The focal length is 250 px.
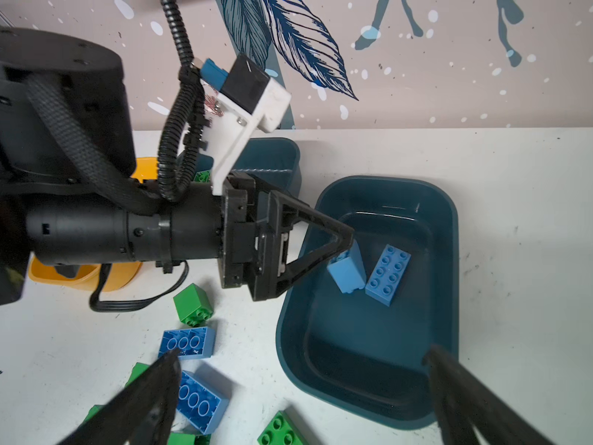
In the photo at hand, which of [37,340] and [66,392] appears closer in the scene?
[66,392]

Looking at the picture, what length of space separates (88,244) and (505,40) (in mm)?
515

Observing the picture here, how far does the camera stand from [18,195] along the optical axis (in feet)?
0.451

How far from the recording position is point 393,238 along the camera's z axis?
341mm

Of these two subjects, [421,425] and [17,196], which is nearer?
[17,196]

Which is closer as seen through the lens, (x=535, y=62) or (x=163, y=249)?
(x=163, y=249)

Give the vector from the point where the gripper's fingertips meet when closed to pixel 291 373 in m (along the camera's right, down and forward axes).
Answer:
(-0.007, 0.081, 0.137)

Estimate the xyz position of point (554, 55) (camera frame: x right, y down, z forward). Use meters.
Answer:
(0.352, -0.213, 0.323)

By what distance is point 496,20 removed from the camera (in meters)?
0.319

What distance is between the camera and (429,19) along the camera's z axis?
34.5cm

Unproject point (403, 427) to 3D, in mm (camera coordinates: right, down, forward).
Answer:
(83, 148, 191)

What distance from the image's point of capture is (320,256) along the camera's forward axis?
0.187m

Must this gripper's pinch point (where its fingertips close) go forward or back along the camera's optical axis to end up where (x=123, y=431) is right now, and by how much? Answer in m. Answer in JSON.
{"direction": "back", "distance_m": 0.027}

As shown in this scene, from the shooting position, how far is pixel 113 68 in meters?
0.123

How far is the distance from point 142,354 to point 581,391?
491 millimetres

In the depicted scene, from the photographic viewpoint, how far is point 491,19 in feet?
1.052

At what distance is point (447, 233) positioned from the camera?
0.911ft

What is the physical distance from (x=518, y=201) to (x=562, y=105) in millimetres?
178

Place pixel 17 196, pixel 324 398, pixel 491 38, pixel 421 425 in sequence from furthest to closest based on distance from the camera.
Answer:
pixel 491 38
pixel 324 398
pixel 421 425
pixel 17 196

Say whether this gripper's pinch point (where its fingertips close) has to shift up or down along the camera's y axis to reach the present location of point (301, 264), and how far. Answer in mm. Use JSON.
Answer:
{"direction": "up", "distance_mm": 21}

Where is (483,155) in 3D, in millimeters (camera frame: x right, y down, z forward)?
(293, -98, 379)

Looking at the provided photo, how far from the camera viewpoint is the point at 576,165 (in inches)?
13.03

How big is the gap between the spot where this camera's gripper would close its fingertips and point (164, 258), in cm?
12.4

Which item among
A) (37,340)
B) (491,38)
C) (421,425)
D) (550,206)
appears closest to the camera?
(421,425)

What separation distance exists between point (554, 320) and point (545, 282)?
0.039 metres

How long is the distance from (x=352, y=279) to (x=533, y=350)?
0.616ft

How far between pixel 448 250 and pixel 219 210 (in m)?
0.239
